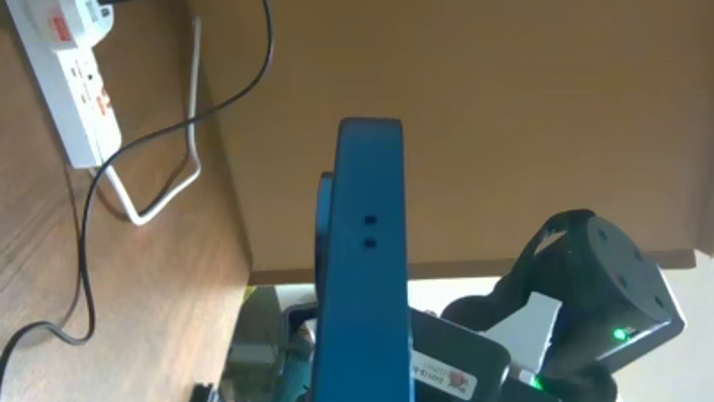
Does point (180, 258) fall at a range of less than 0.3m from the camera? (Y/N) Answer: N
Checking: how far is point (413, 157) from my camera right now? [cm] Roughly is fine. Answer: 92cm from the camera.
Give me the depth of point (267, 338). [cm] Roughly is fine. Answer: It's 282cm away.
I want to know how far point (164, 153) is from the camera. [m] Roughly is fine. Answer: About 0.70m from the camera.
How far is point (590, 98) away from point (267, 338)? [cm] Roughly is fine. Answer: ~227cm
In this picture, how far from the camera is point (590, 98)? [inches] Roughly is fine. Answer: It's 34in away.
